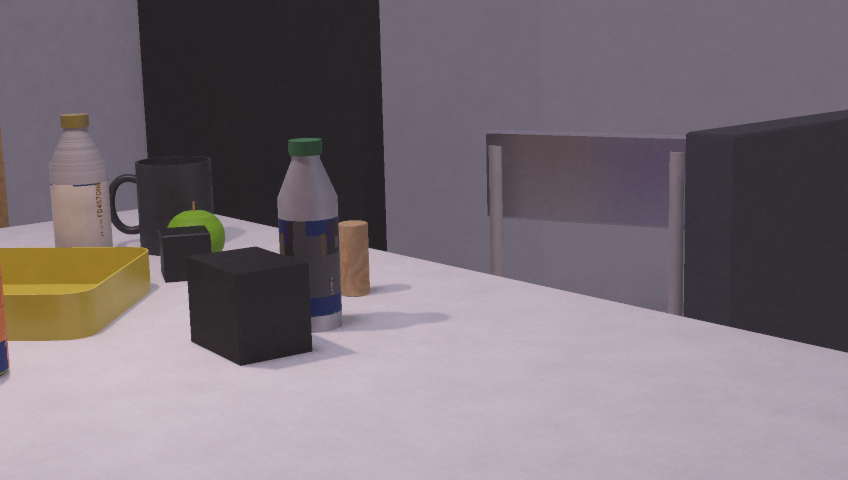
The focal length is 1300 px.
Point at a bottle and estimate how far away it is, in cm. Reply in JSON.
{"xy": [312, 230], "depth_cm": 116.2}
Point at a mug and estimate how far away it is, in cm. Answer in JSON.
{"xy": [164, 194], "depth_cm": 152.9}
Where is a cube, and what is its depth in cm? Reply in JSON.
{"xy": [181, 247], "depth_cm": 139.7}
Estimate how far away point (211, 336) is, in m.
1.120
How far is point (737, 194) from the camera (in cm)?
214.3
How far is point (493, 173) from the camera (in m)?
2.659
